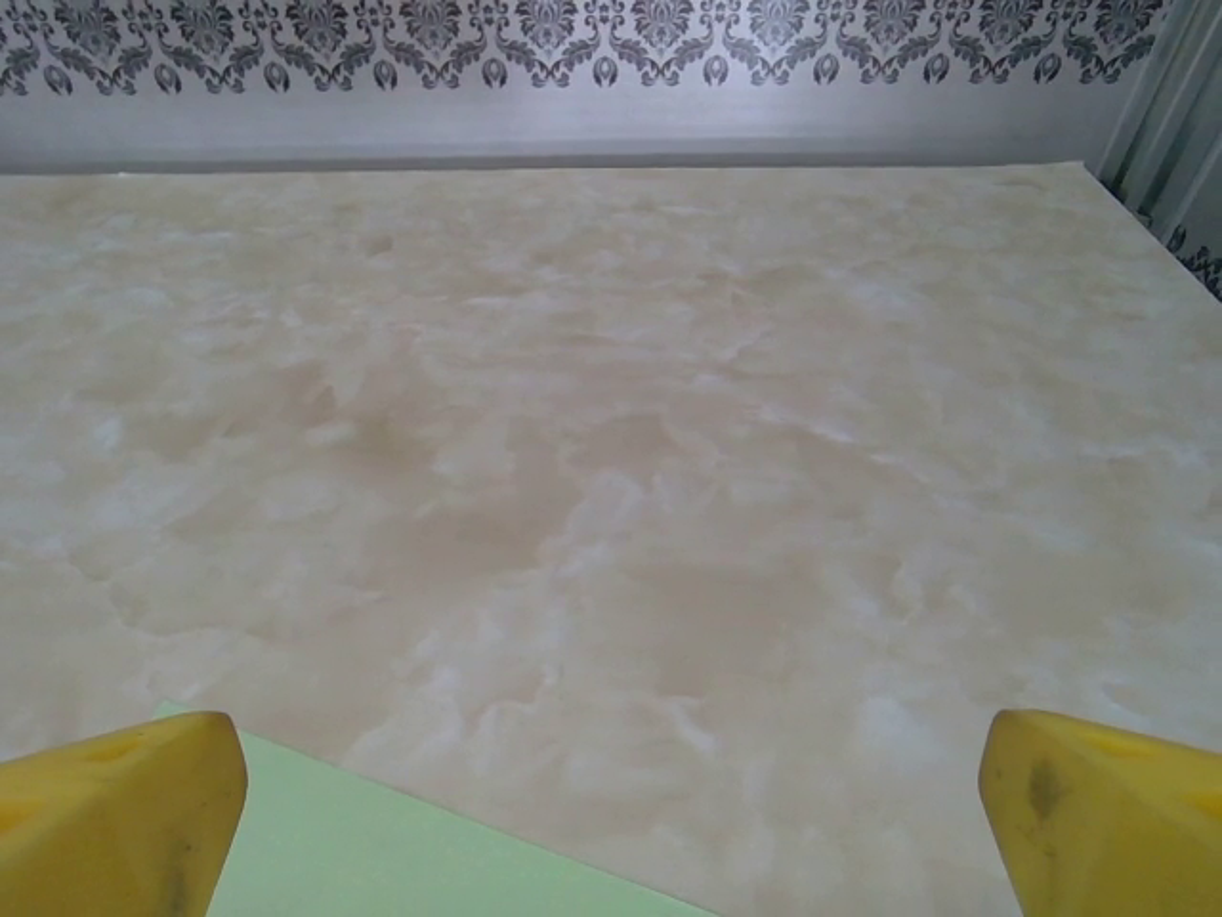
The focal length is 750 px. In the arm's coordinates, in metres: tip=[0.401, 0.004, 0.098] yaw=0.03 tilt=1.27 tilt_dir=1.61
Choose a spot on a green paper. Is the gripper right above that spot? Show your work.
Green paper: at (329, 845)
Going straight down, the gripper lands: below the image
Error right in the image ≈ -0.067 m
Error up in the image ≈ 0.021 m
Image right, in the arm's axes = (cos(yaw), sin(yaw)) = (cos(0.03), sin(0.03)) = (1.000, 0.030)
Image up, in the arm's axes = (-sin(yaw), cos(yaw)) = (-0.030, 1.000)
Move = error right × image right + error up × image up = -0.067 × (1.000, 0.030) + 0.021 × (-0.030, 1.000) = (-0.068, 0.019) m
New position = tip + move = (0.401, 0.004) + (-0.068, 0.019) = (0.333, 0.023) m
Length of the move = √((-0.068)² + 0.019²) = 0.071 m
Lined up (within 0.02 m)? 0.071 ≥ 0.02, so no
